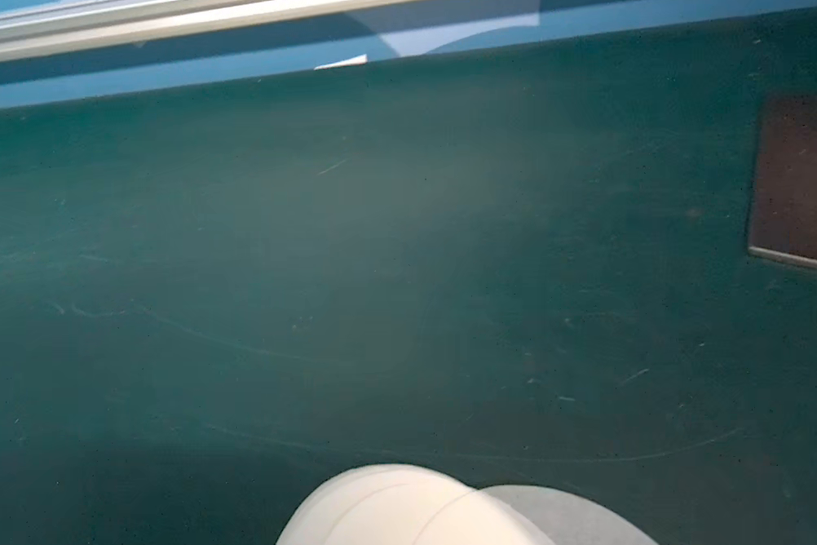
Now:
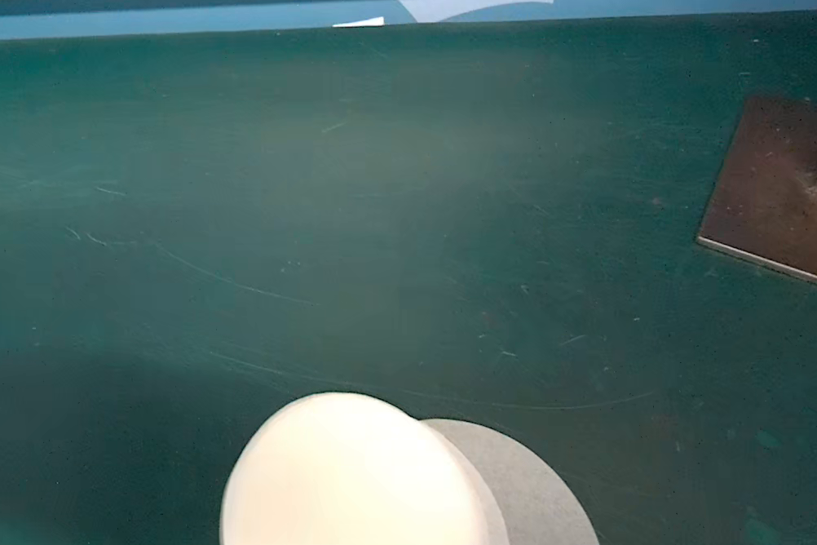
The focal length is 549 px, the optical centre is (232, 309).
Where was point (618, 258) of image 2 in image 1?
[664, 278]
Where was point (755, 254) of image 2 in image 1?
[816, 260]
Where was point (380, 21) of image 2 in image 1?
[363, 59]
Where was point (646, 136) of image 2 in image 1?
[665, 147]
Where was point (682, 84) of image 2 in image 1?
[689, 91]
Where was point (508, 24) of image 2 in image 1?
[495, 50]
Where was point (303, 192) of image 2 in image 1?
[305, 239]
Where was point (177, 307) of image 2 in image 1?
[179, 380]
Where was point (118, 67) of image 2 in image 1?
[93, 129]
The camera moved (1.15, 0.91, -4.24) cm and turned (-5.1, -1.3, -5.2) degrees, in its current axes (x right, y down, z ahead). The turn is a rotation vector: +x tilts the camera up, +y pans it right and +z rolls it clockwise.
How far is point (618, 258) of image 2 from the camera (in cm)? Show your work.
Match in image 1: (664, 278)
Lens distortion: small
Without the rotation = (664, 278) rotated by (5.1, 1.3, 5.2) degrees = (690, 269)
Disparity in x = 690 - 618 = 72 px
Pixels from centre = 690 - 232 = 458 px
Depth = (focal length * move right - pixels from centre * move ahead) / disparity = (549 * 1.15 - 458 * (-4.24)) / 72 = (631.35 - (-1941.92)) / 72 = 2573.27 / 72 = 35.7 cm
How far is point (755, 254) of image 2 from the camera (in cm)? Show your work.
Match in image 1: (816, 260)
Lens distortion: small
Without the rotation = (816, 260) rotated by (5.1, 1.3, 5.2) degrees = (852, 264)
Disparity in x = 852 - 755 = 97 px
Pixels from centre = 852 - 232 = 620 px
Depth = (focal length * move right - pixels from centre * move ahead) / disparity = (549 * 1.15 - 620 * (-4.24)) / 97 = (631.35 - (-2628.8)) / 97 = 3260.15 / 97 = 33.6 cm
